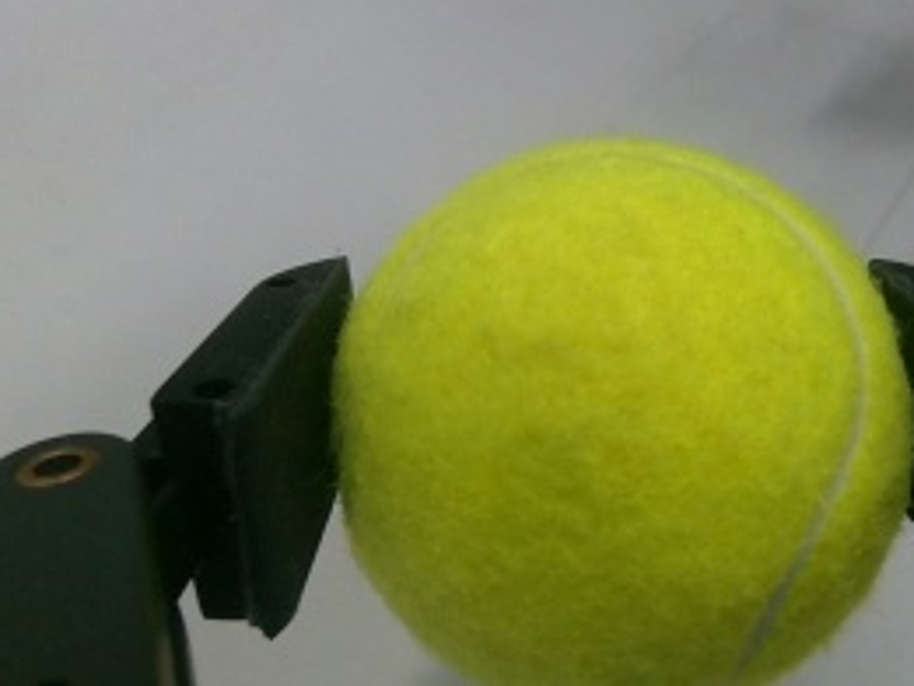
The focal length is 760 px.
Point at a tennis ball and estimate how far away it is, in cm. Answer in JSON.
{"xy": [625, 404], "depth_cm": 7.8}
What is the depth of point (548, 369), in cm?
7.9
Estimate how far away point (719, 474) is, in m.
0.078
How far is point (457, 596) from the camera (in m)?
0.085
